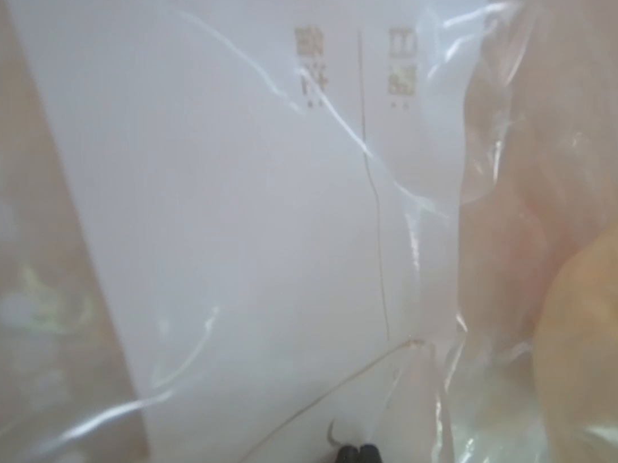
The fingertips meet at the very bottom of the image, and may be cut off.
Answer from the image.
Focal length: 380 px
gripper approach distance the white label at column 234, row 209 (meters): 0.010
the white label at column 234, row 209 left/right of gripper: left
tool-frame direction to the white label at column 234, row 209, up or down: up
